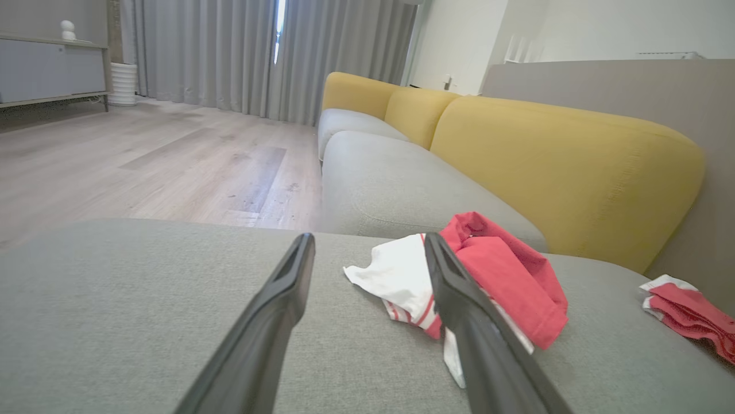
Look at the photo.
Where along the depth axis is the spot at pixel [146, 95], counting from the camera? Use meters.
3.038 m

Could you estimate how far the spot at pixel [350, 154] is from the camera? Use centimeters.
104.9 cm

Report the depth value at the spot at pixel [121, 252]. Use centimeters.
30.7 cm

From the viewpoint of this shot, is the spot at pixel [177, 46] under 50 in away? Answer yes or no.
No

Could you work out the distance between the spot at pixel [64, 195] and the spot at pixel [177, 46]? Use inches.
108.2 in

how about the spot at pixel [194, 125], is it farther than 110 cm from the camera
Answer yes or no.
Yes

